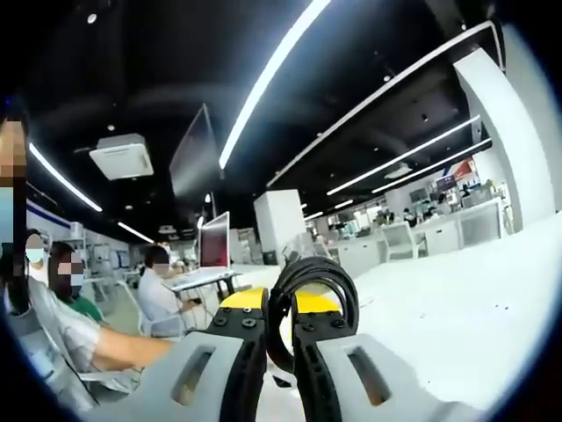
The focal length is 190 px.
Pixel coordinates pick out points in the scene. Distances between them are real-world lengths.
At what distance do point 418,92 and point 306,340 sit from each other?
338.1 centimetres

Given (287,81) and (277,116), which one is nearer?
(287,81)

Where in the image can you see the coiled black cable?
[312,277]

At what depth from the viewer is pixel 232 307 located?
8.6cm

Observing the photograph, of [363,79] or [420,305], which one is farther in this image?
[363,79]

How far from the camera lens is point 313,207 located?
5309 mm

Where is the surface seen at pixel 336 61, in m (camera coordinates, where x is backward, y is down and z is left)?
(-1.600, -1.760, -0.675)

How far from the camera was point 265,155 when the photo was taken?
136.97 inches

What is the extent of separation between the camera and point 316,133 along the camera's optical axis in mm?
3021

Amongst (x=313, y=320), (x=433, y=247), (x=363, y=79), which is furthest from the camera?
(x=363, y=79)

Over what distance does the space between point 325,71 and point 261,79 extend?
836 millimetres

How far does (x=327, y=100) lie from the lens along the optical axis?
89.56 inches

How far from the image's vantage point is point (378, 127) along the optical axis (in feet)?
9.385

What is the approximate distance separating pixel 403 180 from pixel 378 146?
166.3cm

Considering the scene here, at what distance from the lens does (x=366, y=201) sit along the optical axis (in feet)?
16.048

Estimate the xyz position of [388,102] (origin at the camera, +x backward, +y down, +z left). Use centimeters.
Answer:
(-220.2, -169.2, -172.2)

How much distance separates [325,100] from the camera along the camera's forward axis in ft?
7.477

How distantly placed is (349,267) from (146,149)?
3591 mm
